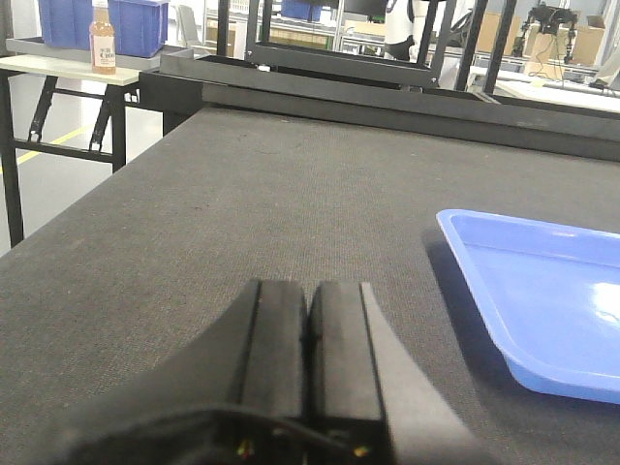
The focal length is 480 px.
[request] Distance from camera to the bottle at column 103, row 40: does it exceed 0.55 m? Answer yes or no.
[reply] Yes.
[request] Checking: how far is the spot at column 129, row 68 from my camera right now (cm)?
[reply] 138.2 cm.
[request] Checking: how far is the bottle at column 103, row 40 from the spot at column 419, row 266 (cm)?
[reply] 110.6 cm.
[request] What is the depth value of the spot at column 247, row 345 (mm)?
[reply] 84 mm.
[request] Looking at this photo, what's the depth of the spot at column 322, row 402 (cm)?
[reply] 7.4 cm.
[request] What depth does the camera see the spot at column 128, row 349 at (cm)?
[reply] 30.6 cm.
